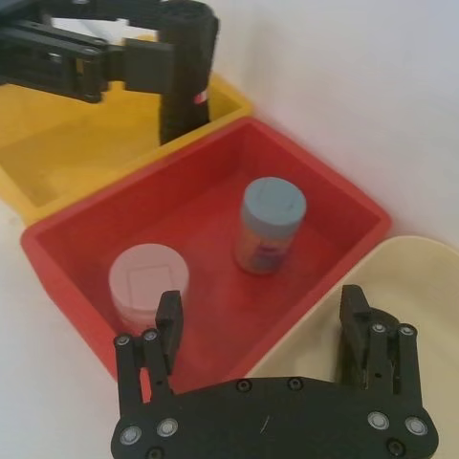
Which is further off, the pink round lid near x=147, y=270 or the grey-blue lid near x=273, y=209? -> grey-blue lid
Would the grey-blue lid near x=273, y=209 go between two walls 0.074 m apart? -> Yep.
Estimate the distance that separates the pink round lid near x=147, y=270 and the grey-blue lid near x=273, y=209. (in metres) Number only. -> 0.105
